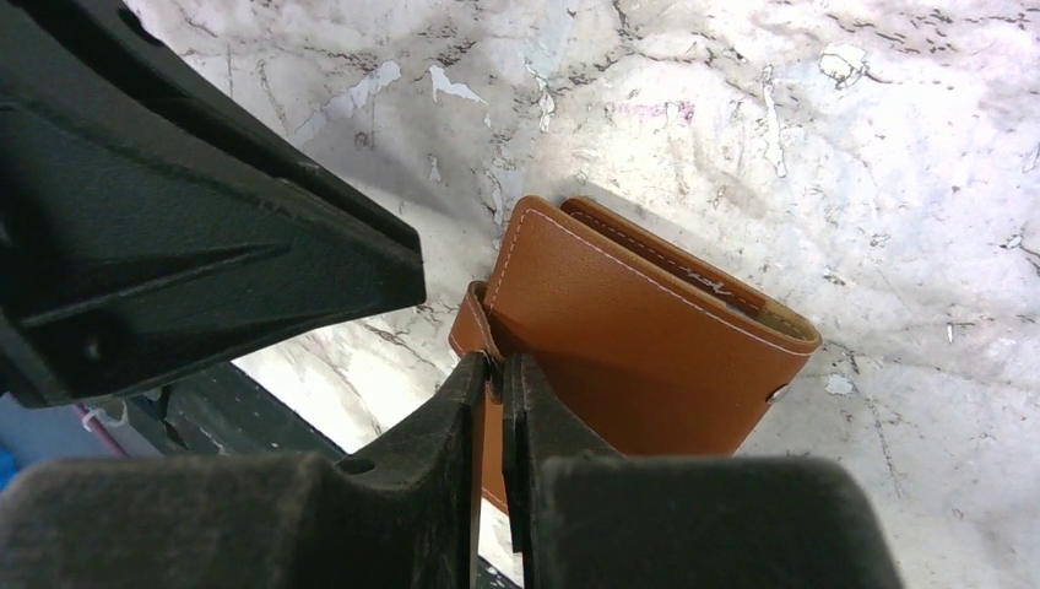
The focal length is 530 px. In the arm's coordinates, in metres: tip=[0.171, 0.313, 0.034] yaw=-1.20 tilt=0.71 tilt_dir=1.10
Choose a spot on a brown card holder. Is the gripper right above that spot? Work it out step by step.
Brown card holder: pixel (666, 346)
Spot straight below the gripper: (537, 333)
Gap right in the image ≈ 0.045 m
Gap up in the image ≈ 0.013 m (measured parallel to the ground, though from here the point appears below the landing spot)
Image right, in the arm's axes = (cos(yaw), sin(yaw)) = (cos(-1.20), sin(-1.20)) = (0.362, -0.932)
Image up, in the arm's axes = (-sin(yaw), cos(yaw)) = (0.932, 0.362)
Move = gap right · image right + gap up · image up = 0.045 · (0.362, -0.932) + 0.013 · (0.932, 0.362) = (0.028, -0.037) m
Goal = tip + move = (0.171, 0.313) + (0.028, -0.037) = (0.199, 0.276) m
Distance to move = √(0.028² + (-0.037)²) = 0.046 m
Lined up (within 0.02 m)? 0.046 ≥ 0.02, so no
